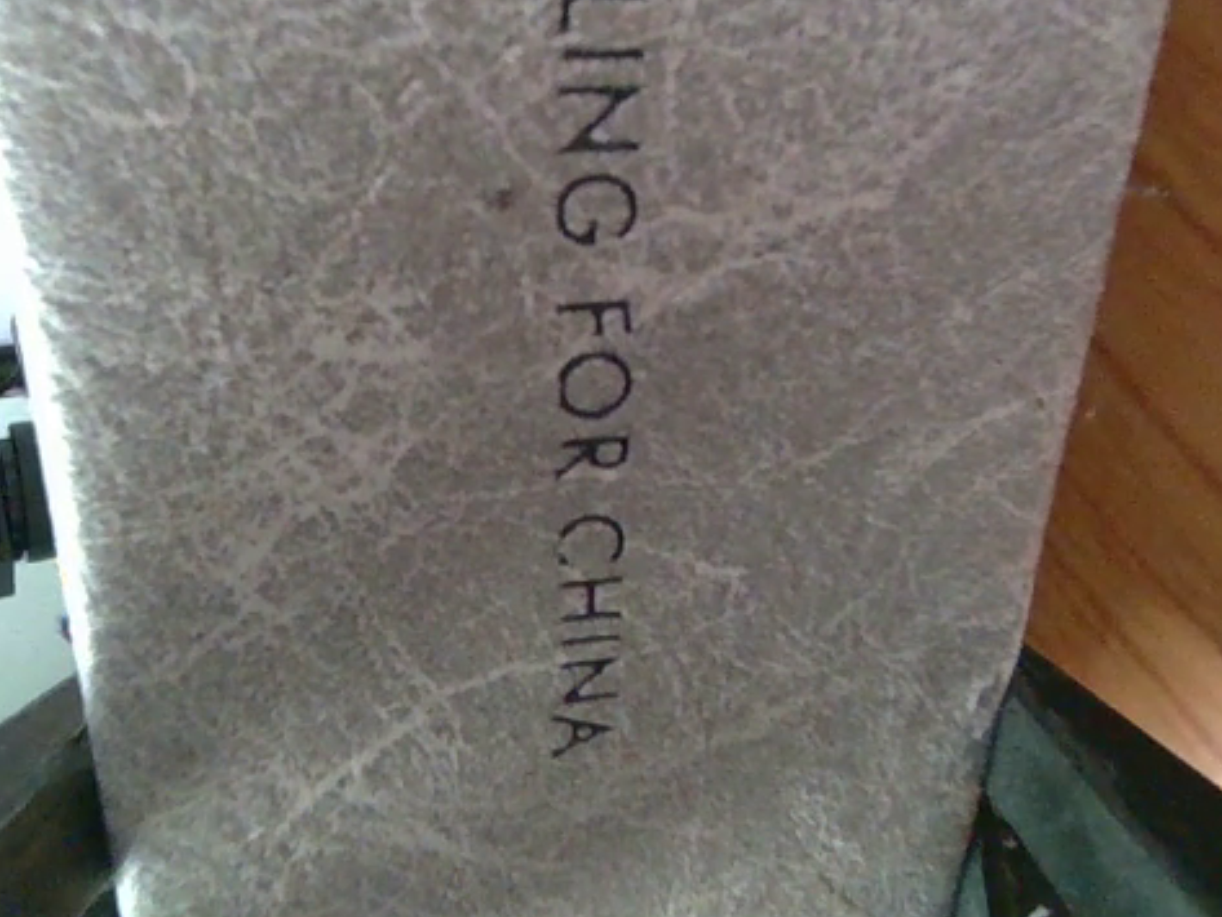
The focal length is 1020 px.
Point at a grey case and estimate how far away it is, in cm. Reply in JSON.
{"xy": [567, 133], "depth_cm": 5.6}
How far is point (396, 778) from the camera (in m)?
0.067
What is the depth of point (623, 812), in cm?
7.0
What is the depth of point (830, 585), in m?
0.067
